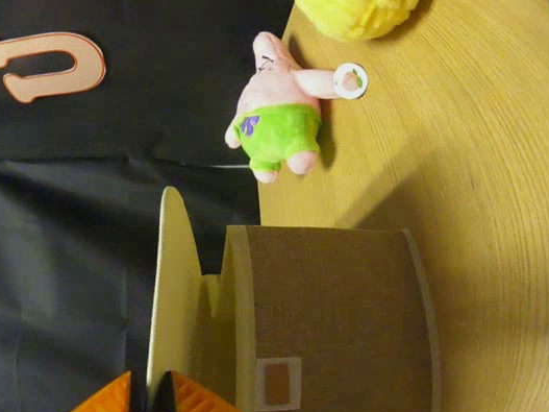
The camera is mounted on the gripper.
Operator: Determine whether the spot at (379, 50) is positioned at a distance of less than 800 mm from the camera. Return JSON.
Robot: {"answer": true}
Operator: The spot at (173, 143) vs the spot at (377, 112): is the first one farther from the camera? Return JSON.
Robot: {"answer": true}
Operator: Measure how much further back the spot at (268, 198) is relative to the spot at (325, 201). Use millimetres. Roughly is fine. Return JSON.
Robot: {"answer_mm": 277}
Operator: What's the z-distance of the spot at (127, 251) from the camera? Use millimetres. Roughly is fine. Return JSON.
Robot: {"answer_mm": 973}
